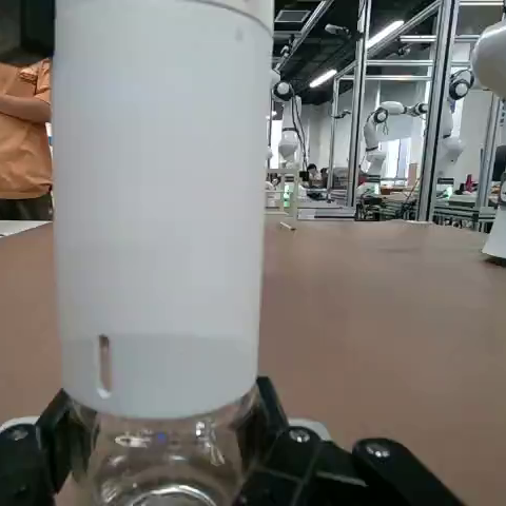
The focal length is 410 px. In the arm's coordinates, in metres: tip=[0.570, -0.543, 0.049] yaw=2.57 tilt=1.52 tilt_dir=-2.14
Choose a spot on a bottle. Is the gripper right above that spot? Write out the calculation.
Bottle: at (160, 475)
Where the gripper would land: below the image
Offset right in the image: about 0.001 m
Offset up in the image: about -0.044 m (measured in the arm's xy plane; from this camera angle, the point appears above the landing spot)
Image right, in the arm's axes = (cos(yaw), sin(yaw)) = (cos(2.57), sin(2.57)) = (-0.841, 0.541)
Image up, in the arm's axes = (-sin(yaw), cos(yaw)) = (-0.541, -0.841)
Move = offset right * image right + offset up * image up = 0.001 * (-0.841, 0.541) + (-0.044) * (-0.541, -0.841) = (0.023, 0.038) m
Target = tip + move = (0.570, -0.543) + (0.023, 0.038) = (0.593, -0.505) m
Distance to move = sqrt(0.023^2 + 0.038^2) = 0.044 m
Lined up (within 0.02 m)? 0.044 >= 0.02, so no
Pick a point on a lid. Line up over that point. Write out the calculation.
Lid: at (160, 200)
Where the gripper would land: below the image
Offset right in the image: about 0.003 m
Offset up in the image: about -0.048 m (measured in the arm's xy plane; from this camera angle, the point appears above the landing spot)
Image right, in the arm's axes = (cos(yaw), sin(yaw)) = (cos(2.57), sin(2.57)) = (-0.841, 0.541)
Image up, in the arm's axes = (-sin(yaw), cos(yaw)) = (-0.541, -0.841)
Move = offset right * image right + offset up * image up = 0.003 * (-0.841, 0.541) + (-0.048) * (-0.541, -0.841) = (0.023, 0.042) m
Target = tip + move = (0.570, -0.543) + (0.023, 0.042) = (0.593, -0.501) m
Distance to move = sqrt(0.023^2 + 0.042^2) = 0.048 m
Lined up before moving (within 0.02 m)? 0.048 >= 0.02, so no
